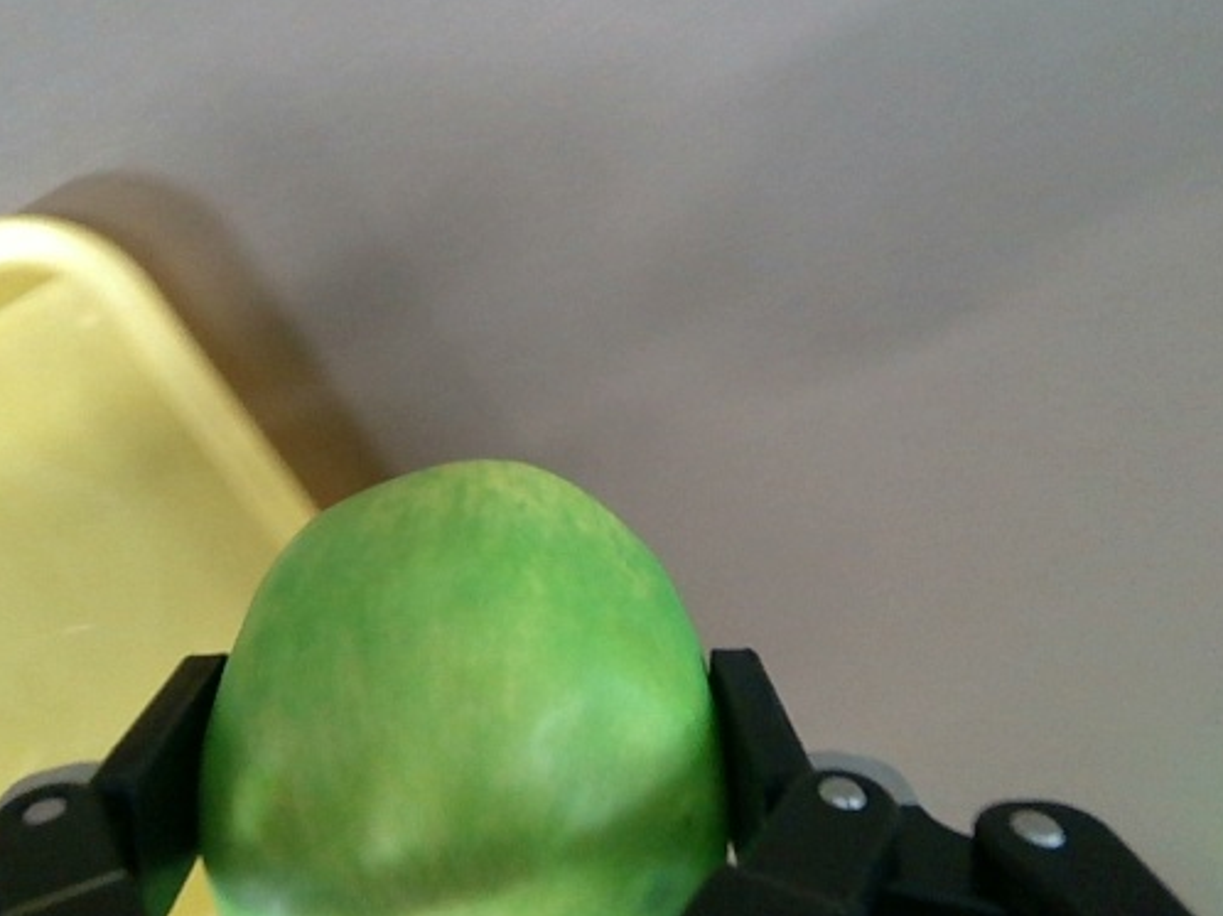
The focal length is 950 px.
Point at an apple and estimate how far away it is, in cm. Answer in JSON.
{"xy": [460, 730], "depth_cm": 11.8}
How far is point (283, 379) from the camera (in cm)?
30.1
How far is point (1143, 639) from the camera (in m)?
0.34
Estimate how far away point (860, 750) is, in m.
0.36
